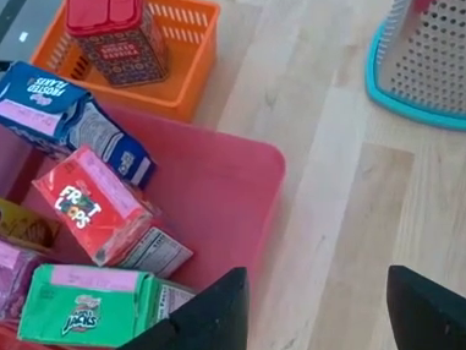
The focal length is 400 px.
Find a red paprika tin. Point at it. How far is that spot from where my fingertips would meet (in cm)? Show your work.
Where the fingertips would meet: at (316, 279), depth: about 11.0 cm
Red paprika tin: at (114, 31), depth: about 33.0 cm
Forward = object depth - fingertip depth = 33.0 - 11.0 = 22.0 cm
Right of the fingertips: about -14.9 cm
Down from the fingertips: about -17.0 cm
Straight-line distance = sqrt(forward^2 + right^2 + down^2) = sqrt(22.0^2 + (-14.9)^2 + (-17.0)^2) = 31.5 cm
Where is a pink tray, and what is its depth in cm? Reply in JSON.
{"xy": [215, 186], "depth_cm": 36.2}
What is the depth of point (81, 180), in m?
0.241
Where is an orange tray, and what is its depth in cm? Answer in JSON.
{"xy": [185, 15], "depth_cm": 37.5}
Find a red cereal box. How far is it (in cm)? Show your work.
Location: (114, 220)
Opposite edges: (81, 244), (139, 199)
Size in the image = sqrt((139 - 81)^2 + (244 - 199)^2) = 73 px
Actual size: about 4.2 cm
Depth = focal length * actual size / size in the image = 400 * 4.2 / 73 = 23.0 cm
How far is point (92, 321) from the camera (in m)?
0.220
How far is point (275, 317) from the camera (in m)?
0.330
